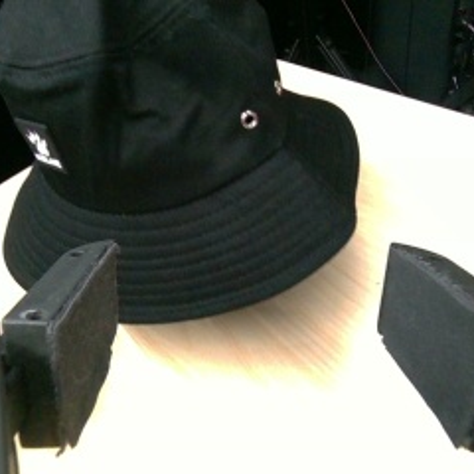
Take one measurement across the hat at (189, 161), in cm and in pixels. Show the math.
Physical size ≈ 20.2 cm
Endpoints: (34, 161), (358, 161)
Size in pixels = 358 − 34 = 324 px
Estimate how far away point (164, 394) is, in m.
0.313
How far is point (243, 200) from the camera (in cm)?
23.3
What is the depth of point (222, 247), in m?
0.239
